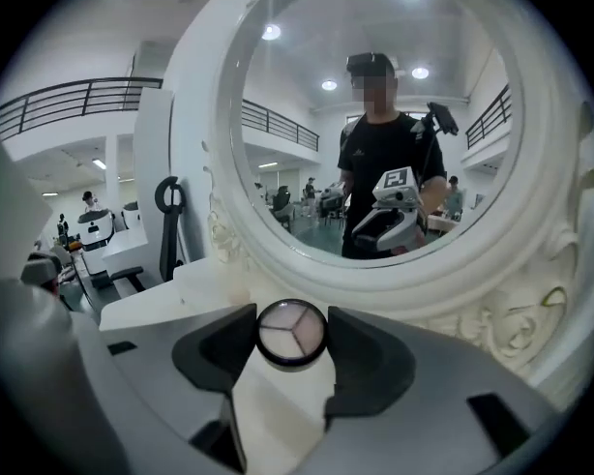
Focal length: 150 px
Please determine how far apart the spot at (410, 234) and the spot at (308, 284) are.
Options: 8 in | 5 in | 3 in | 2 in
8 in
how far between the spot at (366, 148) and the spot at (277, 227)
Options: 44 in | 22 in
22 in
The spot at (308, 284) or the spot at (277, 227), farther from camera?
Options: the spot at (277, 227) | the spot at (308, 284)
the spot at (277, 227)
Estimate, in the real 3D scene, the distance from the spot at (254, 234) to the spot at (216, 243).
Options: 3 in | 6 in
6 in
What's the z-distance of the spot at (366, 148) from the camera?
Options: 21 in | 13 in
21 in
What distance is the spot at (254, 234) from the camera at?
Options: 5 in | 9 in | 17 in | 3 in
9 in
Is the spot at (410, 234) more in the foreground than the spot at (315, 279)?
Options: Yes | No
No
